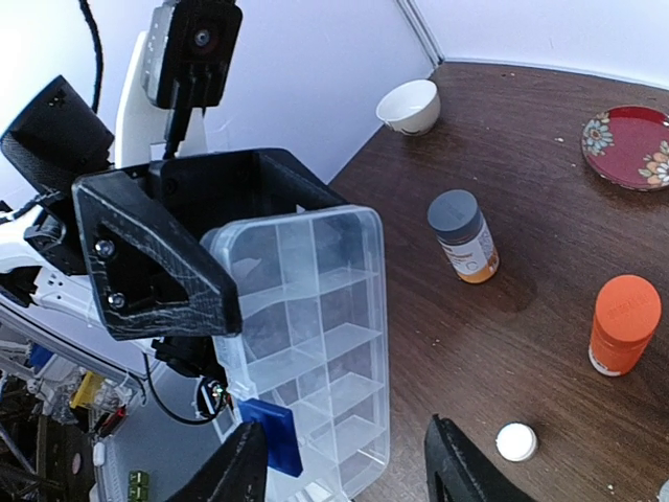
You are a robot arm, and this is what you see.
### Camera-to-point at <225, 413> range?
488 millimeters

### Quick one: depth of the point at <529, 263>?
364 millimeters

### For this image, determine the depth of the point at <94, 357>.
593 millimeters

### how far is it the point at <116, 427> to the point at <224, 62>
846 millimeters

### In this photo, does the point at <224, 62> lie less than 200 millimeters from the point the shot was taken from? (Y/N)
Y

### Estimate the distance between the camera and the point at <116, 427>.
637 millimeters

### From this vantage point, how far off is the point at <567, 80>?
470 millimeters

